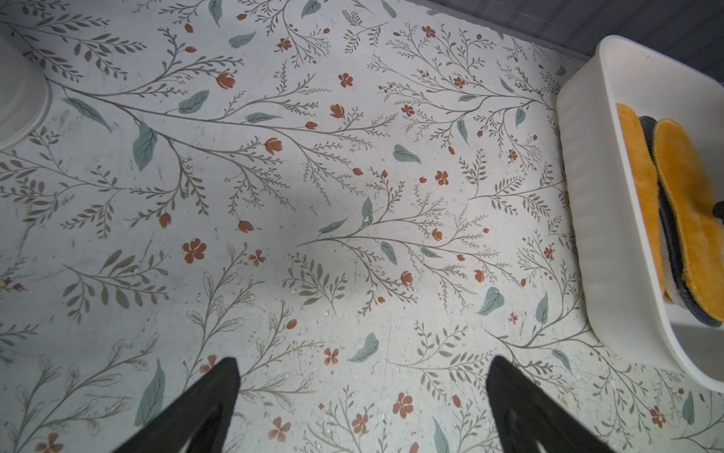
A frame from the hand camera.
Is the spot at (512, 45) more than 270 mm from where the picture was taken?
yes

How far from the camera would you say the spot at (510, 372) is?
about 83 mm

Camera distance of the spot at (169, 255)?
about 189 mm

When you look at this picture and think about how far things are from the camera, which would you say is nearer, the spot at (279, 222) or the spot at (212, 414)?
the spot at (212, 414)

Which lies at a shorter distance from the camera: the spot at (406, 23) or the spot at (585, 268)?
the spot at (585, 268)

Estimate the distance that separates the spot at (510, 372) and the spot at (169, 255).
about 221 mm

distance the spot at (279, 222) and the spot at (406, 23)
about 290 mm

